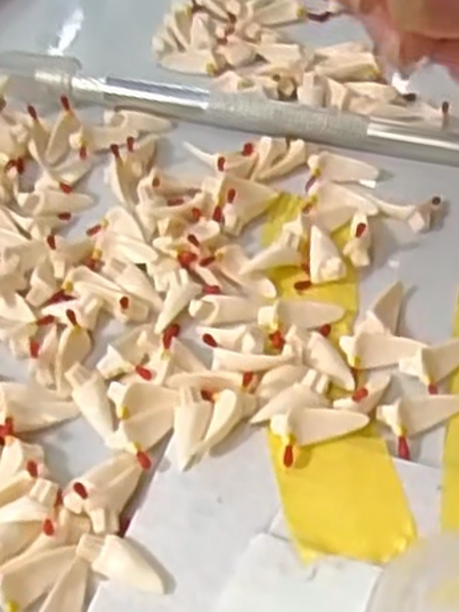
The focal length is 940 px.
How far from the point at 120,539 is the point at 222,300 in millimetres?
56

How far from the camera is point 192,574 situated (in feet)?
0.48

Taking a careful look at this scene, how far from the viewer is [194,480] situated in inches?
6.31

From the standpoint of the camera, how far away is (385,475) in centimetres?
15.7

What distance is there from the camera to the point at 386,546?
0.15 meters

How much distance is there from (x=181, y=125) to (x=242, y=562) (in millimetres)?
123

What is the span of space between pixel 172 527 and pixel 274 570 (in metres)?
0.02

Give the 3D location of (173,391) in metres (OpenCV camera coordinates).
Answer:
(-0.010, 0.016, 0.173)

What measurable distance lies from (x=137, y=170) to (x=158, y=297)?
0.134 feet

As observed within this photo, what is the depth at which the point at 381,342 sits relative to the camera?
17.6cm

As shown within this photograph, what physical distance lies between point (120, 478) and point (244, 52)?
0.446ft

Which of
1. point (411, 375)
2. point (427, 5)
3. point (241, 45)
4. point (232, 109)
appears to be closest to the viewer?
point (427, 5)

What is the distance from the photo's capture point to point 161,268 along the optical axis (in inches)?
7.65

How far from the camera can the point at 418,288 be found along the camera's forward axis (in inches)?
7.55

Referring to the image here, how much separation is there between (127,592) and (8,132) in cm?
12.4

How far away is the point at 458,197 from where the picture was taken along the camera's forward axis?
0.21m

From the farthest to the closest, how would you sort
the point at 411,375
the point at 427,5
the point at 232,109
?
1. the point at 232,109
2. the point at 411,375
3. the point at 427,5

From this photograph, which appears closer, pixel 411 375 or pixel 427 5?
pixel 427 5

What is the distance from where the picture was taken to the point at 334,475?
0.521 ft

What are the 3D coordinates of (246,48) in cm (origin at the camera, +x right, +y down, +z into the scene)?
(0.5, -6.8, 25.2)

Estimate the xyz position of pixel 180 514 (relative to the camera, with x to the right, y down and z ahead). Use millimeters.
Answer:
(-8, 35, 156)

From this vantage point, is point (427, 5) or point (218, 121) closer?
point (427, 5)
